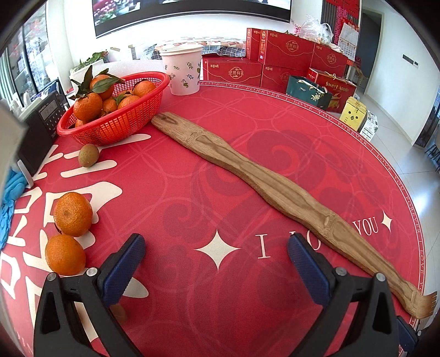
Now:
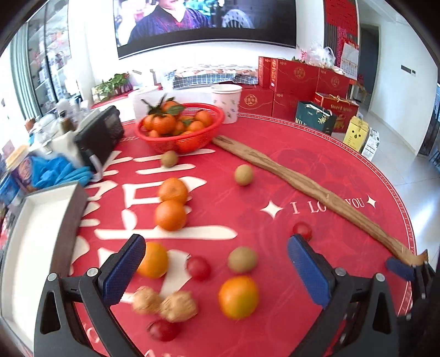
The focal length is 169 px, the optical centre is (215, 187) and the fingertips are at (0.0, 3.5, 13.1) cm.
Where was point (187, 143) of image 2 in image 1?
[109, 129]
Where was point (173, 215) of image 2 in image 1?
[53, 258]
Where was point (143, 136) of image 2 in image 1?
[60, 128]
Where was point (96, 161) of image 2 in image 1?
[23, 165]
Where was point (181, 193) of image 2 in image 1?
[75, 217]
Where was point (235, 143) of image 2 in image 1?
[181, 123]
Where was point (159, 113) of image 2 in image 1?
[81, 94]
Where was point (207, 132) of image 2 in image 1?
[133, 111]
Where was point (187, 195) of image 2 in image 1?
[91, 216]
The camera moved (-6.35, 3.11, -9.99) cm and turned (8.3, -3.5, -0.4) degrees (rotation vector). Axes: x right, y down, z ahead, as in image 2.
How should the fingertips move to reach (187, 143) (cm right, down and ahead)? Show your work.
In image 1: (109, 129)
Lens distortion: too large to triangulate
Depth by eye ≈ 26.3 cm
Right of the camera ≈ -4.5 cm
Down from the camera ≈ -7.2 cm
From the fingertips = (right, down, depth) − fingertips = (-4.5, -7.2, 26.3) − (0.0, 3.5, 13.1) = (-4.5, -10.7, 13.2) cm
Would the fingertips close on that exact spot? no
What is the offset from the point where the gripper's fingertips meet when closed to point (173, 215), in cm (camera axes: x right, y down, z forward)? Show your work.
In image 1: (53, 258)
Lens distortion: too large to triangulate
Depth by eye ≈ 16.9 cm
Right of the camera ≈ -4.4 cm
Down from the camera ≈ 2.9 cm
From the fingertips = (right, down, depth) − fingertips = (-4.4, 2.9, 16.9) − (0.0, 3.5, 13.1) = (-4.4, -0.6, 3.8) cm
Would the fingertips close on that exact spot? no
